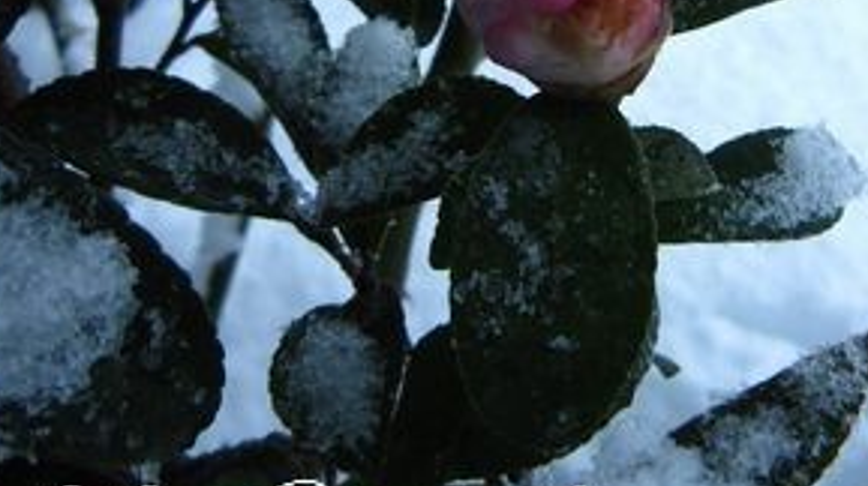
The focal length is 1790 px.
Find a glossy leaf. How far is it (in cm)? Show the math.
Position in the image: (554, 274)
Edge pixels: (542, 460), (563, 100)
Size in the image = √((563 − 542)² + (460 − 100)²) = 361 px
Actual size ≈ 4.7 cm
Depth = focal length × actual size ÷ size in the image = 1790 × 4.7 ÷ 361 = 23.3 cm
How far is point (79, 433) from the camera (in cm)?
23.9
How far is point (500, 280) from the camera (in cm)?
23.3
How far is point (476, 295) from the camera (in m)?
0.23
